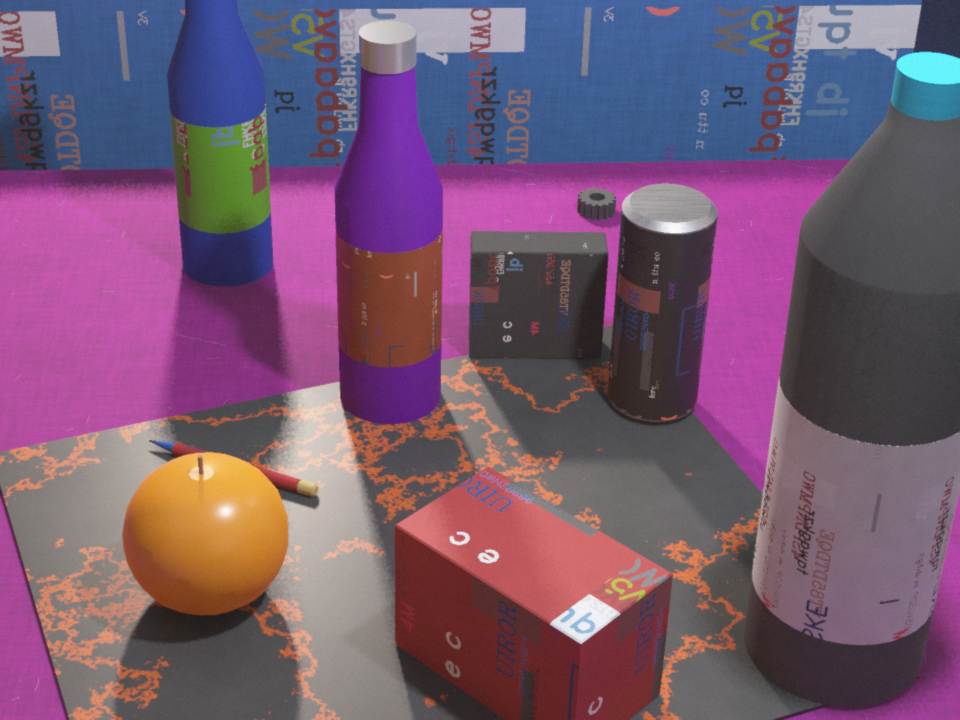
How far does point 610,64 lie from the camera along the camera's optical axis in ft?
4.589

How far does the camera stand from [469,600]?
0.817 m

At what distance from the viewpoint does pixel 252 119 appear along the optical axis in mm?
1105

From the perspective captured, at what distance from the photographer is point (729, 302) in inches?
45.54

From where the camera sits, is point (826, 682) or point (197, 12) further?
point (197, 12)

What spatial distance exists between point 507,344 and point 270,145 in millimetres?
412

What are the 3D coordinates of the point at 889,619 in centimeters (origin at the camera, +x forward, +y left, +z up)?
(82.0, -18.9, -12.0)

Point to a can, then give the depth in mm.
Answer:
(661, 301), 987 mm

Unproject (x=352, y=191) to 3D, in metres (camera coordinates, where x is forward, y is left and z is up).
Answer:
(0.959, 0.069, 0.091)

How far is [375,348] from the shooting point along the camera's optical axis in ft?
3.292

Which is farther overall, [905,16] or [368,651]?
[905,16]

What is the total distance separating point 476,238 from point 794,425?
1.068 ft

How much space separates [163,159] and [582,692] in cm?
75.9

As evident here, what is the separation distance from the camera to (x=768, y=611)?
0.847m

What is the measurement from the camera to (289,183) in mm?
1279

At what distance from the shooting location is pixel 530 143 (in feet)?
4.699

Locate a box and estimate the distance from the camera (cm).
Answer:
[529, 605], 79.0 cm

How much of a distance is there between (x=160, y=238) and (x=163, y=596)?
40.3cm

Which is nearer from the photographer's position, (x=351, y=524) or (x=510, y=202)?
(x=351, y=524)
